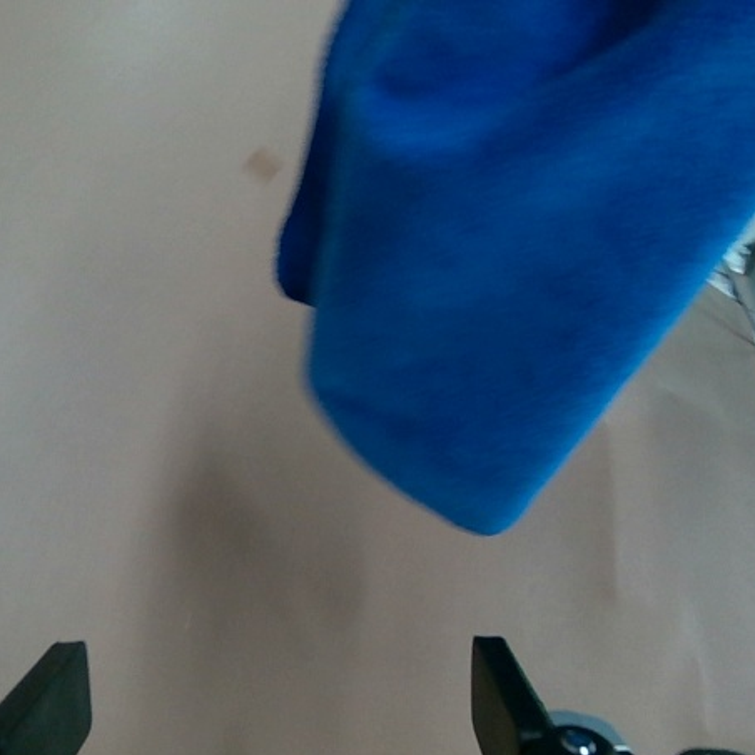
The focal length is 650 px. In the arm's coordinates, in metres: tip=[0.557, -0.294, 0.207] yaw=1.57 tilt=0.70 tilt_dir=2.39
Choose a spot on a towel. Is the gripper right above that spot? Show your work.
Towel: pixel (532, 176)
Spot straight below the gripper: (101, 669)
Gap right in the image ≈ 0.050 m
Gap up in the image ≈ 0.129 m
Image right, in the arm's axes = (cos(yaw), sin(yaw)) = (cos(1.57), sin(1.57)) = (0.001, 1.000)
Image up, in the arm's axes = (-sin(yaw), cos(yaw)) = (-1.000, 0.001)
Move = gap right × image right + gap up × image up = 0.050 × (0.001, 1.000) + 0.129 × (-1.000, 0.001) = (-0.129, 0.050) m
New position = tip + move = (0.557, -0.294) + (-0.129, 0.050) = (0.428, -0.244) m
Length of the move = √((-0.129)² + 0.050²) = 0.138 m
Lined up (within 0.02 m)? 0.138 ≥ 0.02, so no
